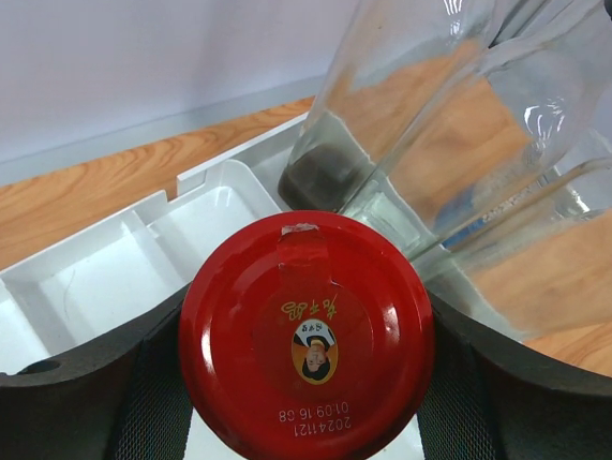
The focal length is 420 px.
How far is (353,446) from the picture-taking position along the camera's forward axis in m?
0.095

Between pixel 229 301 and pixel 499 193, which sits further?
pixel 499 193

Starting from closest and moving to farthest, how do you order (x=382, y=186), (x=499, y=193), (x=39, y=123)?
(x=499, y=193)
(x=382, y=186)
(x=39, y=123)

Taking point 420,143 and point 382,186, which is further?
point 382,186

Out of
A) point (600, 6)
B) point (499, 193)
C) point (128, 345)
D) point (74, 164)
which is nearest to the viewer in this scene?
point (128, 345)

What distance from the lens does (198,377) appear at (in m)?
0.097

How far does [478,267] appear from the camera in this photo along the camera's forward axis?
0.959 ft

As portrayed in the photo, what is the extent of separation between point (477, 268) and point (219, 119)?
0.808ft

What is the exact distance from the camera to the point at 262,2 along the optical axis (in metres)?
0.300

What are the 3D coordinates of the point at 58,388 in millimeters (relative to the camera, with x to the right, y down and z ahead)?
(-37, 23, 61)

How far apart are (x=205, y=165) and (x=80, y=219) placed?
95 millimetres

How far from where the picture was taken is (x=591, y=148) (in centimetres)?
23.2

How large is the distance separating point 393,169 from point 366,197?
0.035m

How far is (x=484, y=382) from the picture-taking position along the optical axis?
0.266 ft

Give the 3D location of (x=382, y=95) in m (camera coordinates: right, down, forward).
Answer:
(0.037, -0.066, 0.206)

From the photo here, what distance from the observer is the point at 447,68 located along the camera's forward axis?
0.584 ft

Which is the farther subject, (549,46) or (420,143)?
(420,143)

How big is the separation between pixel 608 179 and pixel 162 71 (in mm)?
290

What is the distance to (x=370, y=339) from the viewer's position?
0.101 meters

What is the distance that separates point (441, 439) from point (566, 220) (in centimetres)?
16.9

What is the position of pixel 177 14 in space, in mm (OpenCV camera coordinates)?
(-83, -138, 270)

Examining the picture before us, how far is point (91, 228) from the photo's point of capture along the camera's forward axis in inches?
9.89

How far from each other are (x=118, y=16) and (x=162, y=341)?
22.6cm
